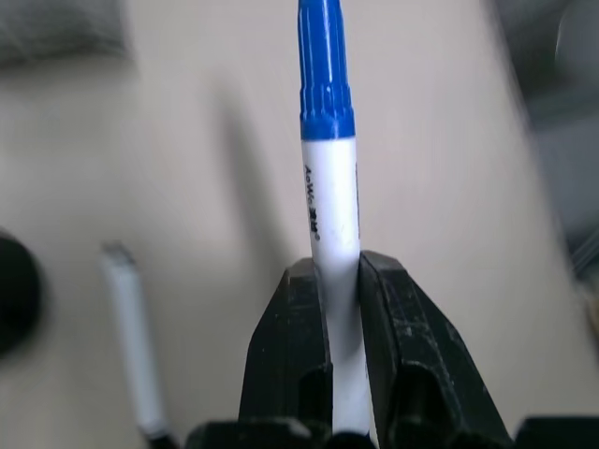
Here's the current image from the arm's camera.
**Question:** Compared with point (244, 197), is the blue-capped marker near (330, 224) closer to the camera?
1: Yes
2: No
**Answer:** 1: Yes

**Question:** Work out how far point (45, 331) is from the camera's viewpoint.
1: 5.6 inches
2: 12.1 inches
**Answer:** 1: 5.6 inches

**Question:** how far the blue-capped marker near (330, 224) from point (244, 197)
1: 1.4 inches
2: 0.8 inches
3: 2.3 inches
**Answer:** 3: 2.3 inches

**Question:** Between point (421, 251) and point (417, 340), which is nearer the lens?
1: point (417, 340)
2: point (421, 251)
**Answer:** 1: point (417, 340)

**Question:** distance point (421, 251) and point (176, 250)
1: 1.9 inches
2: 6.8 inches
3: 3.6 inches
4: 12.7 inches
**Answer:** 3: 3.6 inches

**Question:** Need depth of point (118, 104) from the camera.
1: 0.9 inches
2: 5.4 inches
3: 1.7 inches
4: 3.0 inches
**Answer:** 2: 5.4 inches

